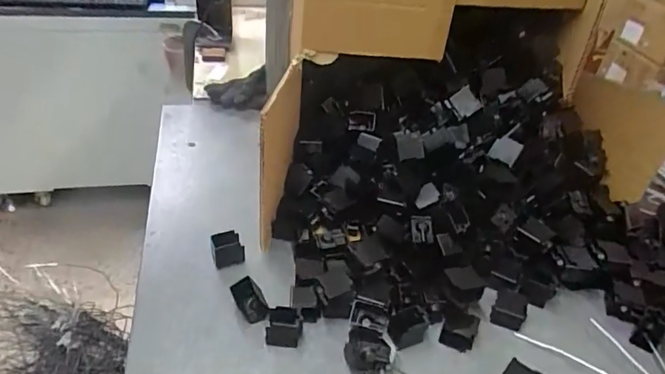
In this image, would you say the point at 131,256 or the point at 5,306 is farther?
the point at 131,256

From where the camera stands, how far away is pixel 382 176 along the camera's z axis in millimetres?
725

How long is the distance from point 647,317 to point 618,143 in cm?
26.9

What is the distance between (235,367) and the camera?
52.8 cm

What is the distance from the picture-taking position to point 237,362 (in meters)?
0.533

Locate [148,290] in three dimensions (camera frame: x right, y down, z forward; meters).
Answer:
(-0.232, 0.131, 0.627)

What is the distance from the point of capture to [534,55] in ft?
2.551

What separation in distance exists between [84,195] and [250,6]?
0.989 meters

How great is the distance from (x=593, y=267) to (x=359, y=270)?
0.298m

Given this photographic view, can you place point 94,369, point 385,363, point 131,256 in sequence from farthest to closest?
point 131,256
point 94,369
point 385,363

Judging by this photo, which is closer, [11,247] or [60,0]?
[60,0]

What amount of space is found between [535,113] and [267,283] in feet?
1.538

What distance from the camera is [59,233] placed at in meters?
1.836

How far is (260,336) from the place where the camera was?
1.822 feet

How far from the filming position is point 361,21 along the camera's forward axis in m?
0.881

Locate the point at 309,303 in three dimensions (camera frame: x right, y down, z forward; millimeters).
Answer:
(-27, 133, 570)

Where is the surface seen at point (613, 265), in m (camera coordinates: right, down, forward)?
(0.368, 0.103, 0.652)

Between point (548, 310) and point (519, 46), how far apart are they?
1.297 ft

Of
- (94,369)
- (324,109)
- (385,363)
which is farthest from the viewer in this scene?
(94,369)

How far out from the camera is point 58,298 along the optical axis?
1.488 metres

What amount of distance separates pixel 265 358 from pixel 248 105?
1.934 ft

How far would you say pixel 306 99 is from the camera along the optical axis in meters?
0.803

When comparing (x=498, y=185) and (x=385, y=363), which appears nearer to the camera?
(x=385, y=363)
